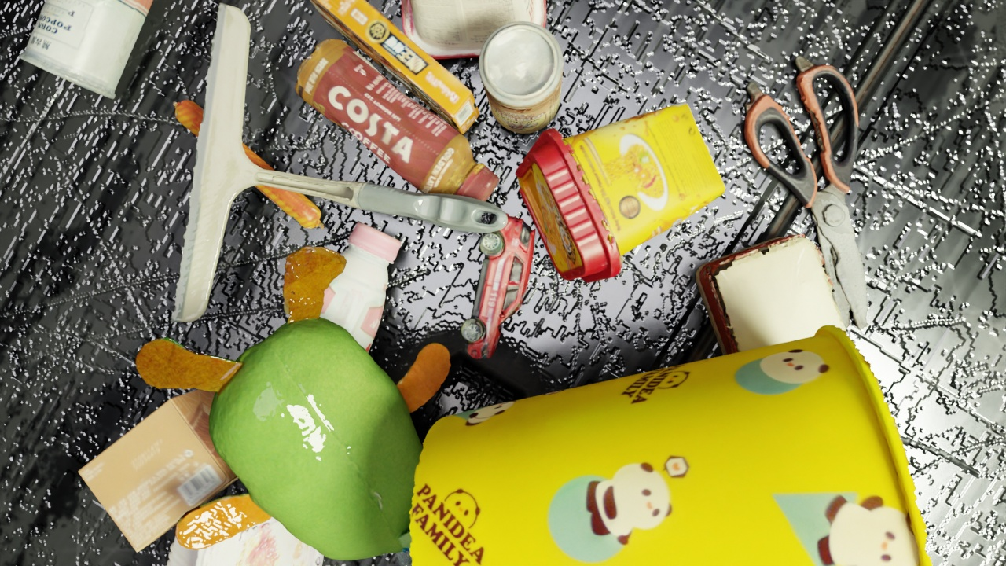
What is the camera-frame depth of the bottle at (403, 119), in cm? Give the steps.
Edge pixels: (307, 57), (487, 199)
Actual span across the line of sight ≈ 18.3 cm
Apparent span = √((487 - 307)² + (199 - 57)²) = 229 px
Focal length ≈ 720 px
Distance = focal length × actual span / apparent span = 720 × 18.3 / 229 = 57.5 cm
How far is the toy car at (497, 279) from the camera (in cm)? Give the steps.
Edge pixels: (513, 217), (482, 359)
Actual span across the line of sight ≈ 11.7 cm
Apparent span = √((513 - 482)² + (359 - 217)²) = 145 px
Distance = focal length × actual span / apparent span = 720 × 11.7 / 145 = 58.1 cm
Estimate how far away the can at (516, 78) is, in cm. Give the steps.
Edge pixels: (521, 22), (521, 134)
Actual span across the line of sight ≈ 8.4 cm
Apparent span = 134 - 22 = 112 px
Distance = focal length × actual span / apparent span = 720 × 8.4 / 112 = 54.0 cm
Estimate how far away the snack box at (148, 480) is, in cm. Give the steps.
Edge pixels: (88, 488), (213, 394)
Actual span across the line of sight ≈ 12.5 cm
Apparent span = √((213 - 88)² + (488 - 394)²) = 156 px
Distance = focal length × actual span / apparent span = 720 × 12.5 / 156 = 57.7 cm
